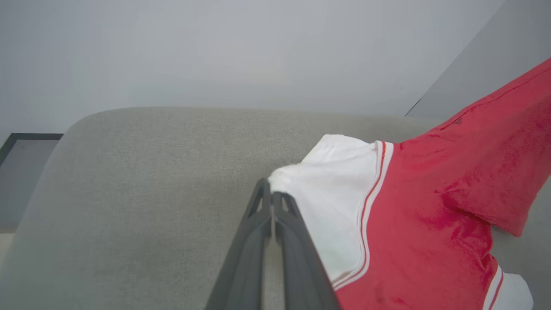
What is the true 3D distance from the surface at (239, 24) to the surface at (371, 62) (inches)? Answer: approximately 15.0 inches
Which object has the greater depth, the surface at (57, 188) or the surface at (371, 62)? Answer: the surface at (371, 62)
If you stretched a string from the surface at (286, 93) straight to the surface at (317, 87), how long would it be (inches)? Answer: approximately 3.9 inches
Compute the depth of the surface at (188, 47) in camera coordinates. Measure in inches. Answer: approximately 21.1 inches
